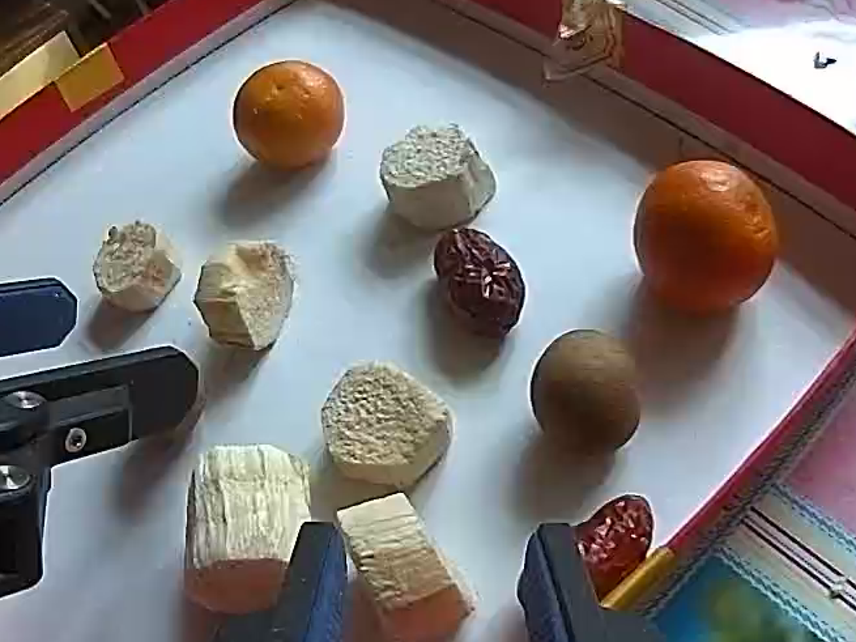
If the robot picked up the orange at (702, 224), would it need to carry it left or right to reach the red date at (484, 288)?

left

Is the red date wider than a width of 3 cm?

no

